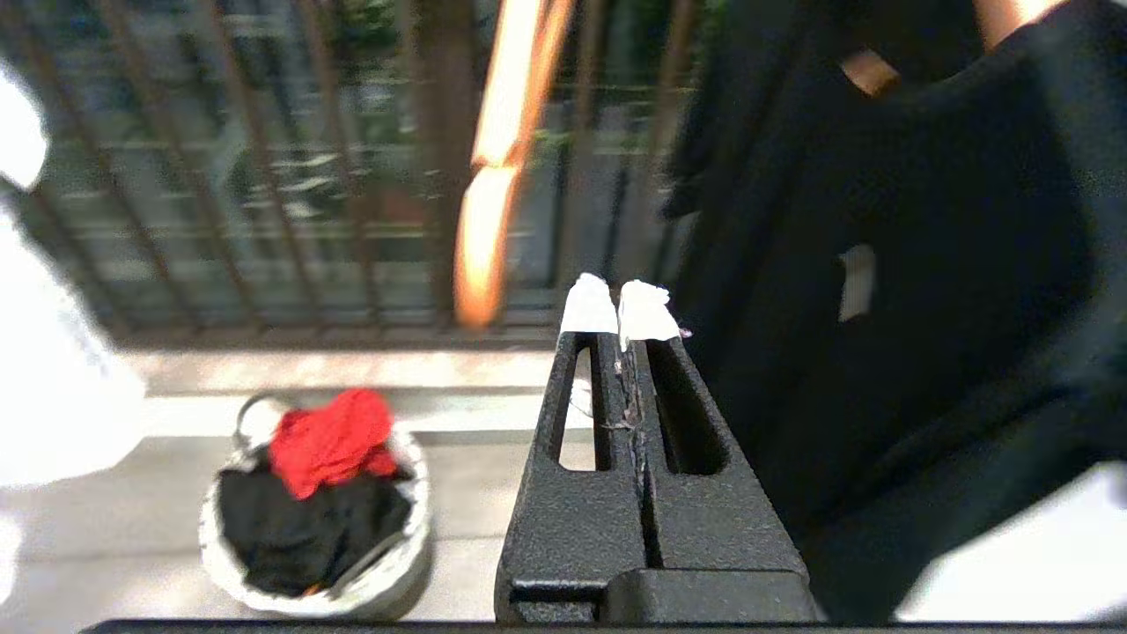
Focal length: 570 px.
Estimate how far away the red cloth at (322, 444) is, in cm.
98.4
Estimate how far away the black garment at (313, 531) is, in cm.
100.4
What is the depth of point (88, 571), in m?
1.22
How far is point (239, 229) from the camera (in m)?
1.09
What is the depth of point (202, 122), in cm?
91.9
